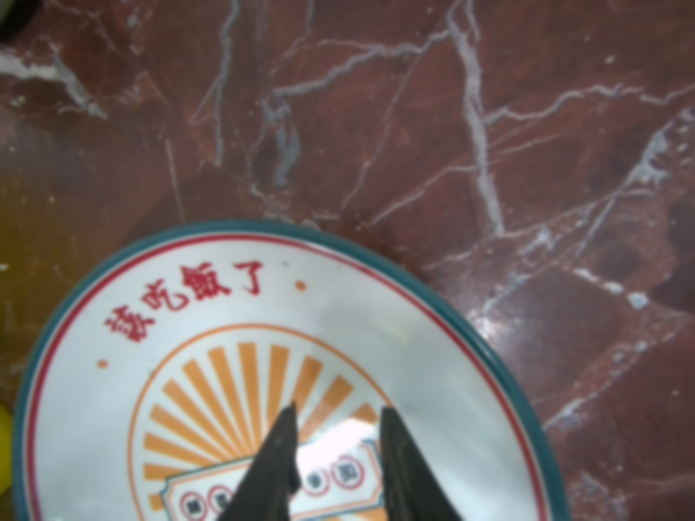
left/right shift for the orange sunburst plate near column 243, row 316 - Left by 1.3 in
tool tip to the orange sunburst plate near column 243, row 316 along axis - 1.1 in
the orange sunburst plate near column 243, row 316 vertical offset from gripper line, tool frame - Up by 0.7 in
